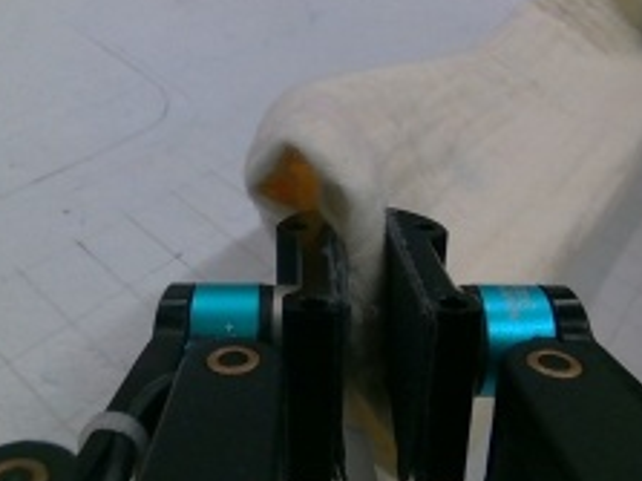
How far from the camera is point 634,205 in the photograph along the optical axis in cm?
28.0

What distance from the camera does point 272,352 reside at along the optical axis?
0.236ft

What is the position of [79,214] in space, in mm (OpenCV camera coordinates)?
(-80, -8, 202)

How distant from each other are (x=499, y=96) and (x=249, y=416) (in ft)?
0.590

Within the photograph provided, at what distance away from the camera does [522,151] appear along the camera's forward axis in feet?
0.665

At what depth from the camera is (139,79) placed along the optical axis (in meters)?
0.267

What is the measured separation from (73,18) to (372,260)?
0.820 feet

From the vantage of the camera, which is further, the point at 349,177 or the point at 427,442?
the point at 349,177

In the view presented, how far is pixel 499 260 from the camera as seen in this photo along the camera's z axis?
0.169m

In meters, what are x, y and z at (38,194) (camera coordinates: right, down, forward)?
(-0.094, -0.015, 0.204)

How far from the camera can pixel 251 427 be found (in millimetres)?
61

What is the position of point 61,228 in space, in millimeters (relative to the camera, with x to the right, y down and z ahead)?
(-83, -4, 196)

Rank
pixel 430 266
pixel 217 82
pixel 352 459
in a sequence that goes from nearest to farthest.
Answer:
pixel 430 266, pixel 352 459, pixel 217 82

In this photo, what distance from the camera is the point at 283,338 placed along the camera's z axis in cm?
8.1

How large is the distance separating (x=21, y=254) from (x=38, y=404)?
53 millimetres

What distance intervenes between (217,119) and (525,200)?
0.430ft

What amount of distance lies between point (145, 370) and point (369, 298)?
0.042 meters

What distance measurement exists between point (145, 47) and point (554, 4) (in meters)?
0.183

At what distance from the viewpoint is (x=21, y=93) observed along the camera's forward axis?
0.795 ft

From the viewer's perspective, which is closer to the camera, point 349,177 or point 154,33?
point 349,177

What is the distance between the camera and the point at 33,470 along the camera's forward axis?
0.183 feet

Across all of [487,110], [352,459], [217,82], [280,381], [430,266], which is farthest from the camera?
[217,82]

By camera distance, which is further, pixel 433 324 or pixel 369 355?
pixel 369 355
